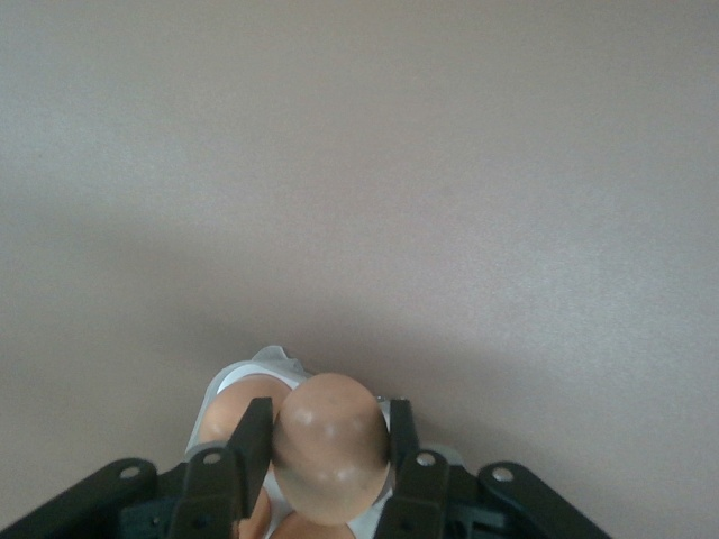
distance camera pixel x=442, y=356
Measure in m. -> 0.219 m
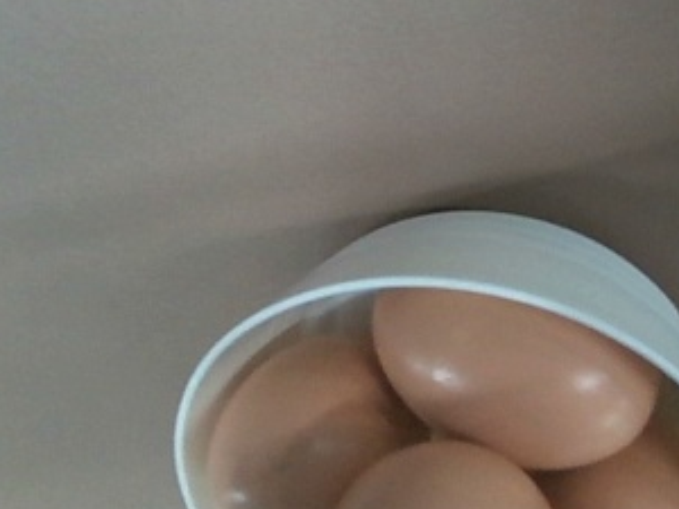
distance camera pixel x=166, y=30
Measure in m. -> 0.189 m
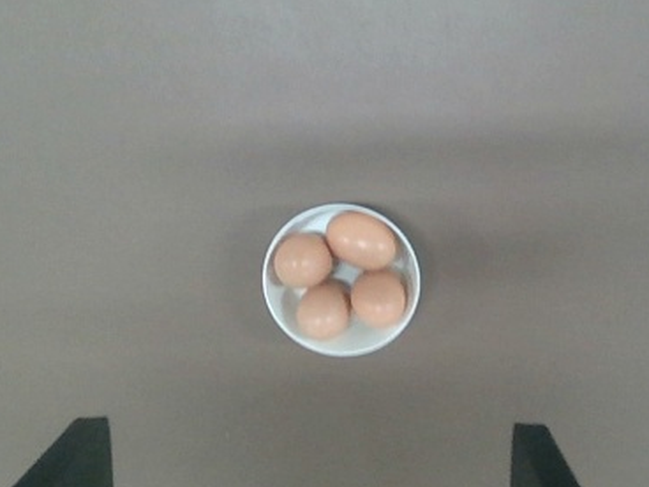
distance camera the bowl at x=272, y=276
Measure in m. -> 0.533 m
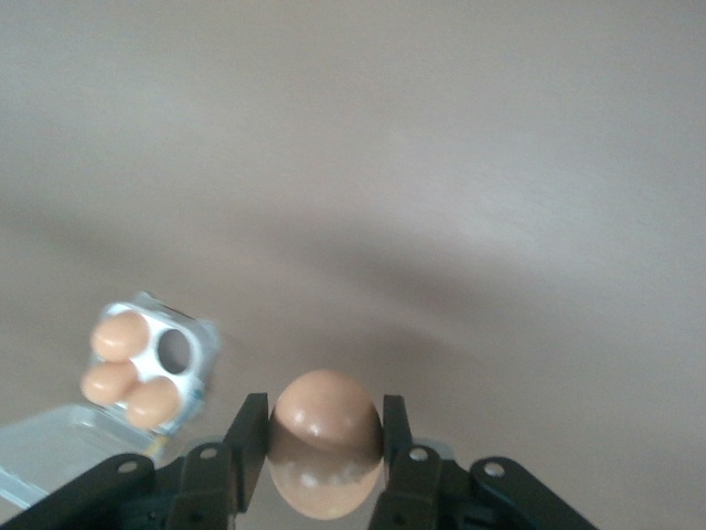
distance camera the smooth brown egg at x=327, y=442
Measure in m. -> 0.141 m
